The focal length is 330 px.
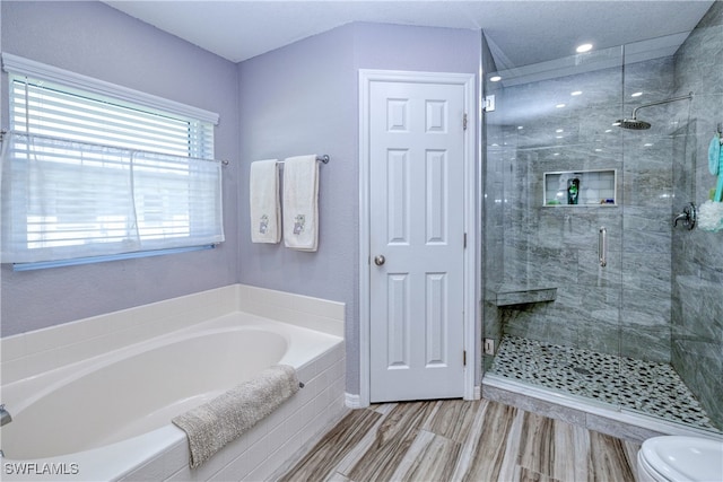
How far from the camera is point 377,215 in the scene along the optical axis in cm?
206

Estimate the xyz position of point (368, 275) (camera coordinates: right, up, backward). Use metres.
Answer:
(0.05, -0.22, -2.07)

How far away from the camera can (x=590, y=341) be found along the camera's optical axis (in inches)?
108

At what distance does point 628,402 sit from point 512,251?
4.37 ft

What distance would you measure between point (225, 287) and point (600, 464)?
2499mm

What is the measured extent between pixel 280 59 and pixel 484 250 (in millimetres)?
1916

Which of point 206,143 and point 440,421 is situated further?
point 206,143

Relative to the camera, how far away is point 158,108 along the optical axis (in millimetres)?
2043

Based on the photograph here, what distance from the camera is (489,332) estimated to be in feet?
7.60

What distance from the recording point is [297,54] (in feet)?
7.26

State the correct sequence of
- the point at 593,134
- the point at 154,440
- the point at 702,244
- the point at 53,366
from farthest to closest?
the point at 593,134 → the point at 702,244 → the point at 53,366 → the point at 154,440

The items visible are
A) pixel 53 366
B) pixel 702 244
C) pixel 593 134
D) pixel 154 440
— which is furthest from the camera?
pixel 593 134

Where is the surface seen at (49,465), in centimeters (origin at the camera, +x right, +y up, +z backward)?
(-93, -67, -98)

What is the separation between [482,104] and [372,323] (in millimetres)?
1583

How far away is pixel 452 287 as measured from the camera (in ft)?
6.92

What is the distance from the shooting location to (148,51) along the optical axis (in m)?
2.00

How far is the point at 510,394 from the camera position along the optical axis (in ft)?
6.89

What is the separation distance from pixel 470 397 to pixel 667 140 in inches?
89.8

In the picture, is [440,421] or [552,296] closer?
[440,421]

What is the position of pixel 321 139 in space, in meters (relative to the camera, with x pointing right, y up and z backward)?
(-0.26, 0.66, -2.15)

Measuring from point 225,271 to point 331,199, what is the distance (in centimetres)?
106

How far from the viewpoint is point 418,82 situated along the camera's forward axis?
79.7 inches
